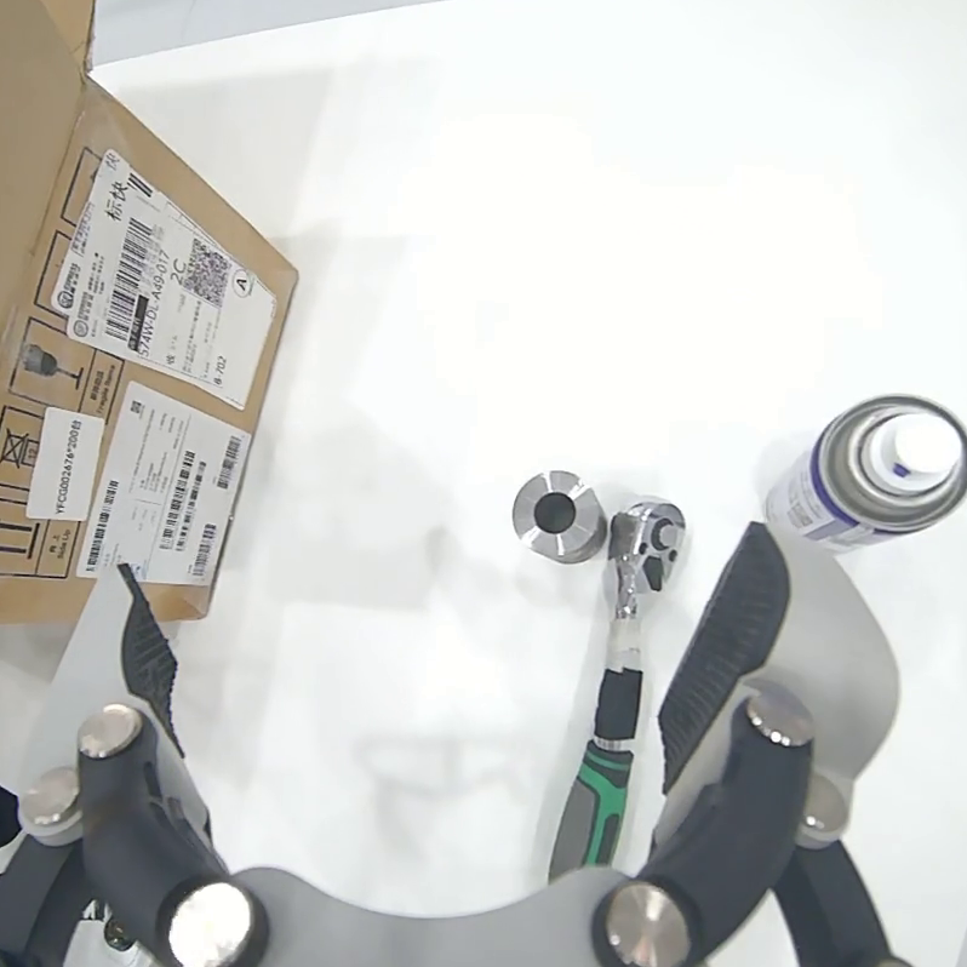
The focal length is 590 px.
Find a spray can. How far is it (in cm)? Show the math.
Position in the image: (892, 465)
Endpoints: (849, 409), (885, 540)
Apparent size = √((885 − 849)² + (540 − 409)²) = 136 px
Real size ≈ 4.2 cm
Depth = focal length × real size ÷ apparent size = 590 × 4.2 ÷ 136 = 18.2 cm
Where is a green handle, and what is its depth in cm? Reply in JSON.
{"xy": [596, 804], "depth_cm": 25.7}
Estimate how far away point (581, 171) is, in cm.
32.4
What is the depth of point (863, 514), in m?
0.179
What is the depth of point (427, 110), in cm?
36.4
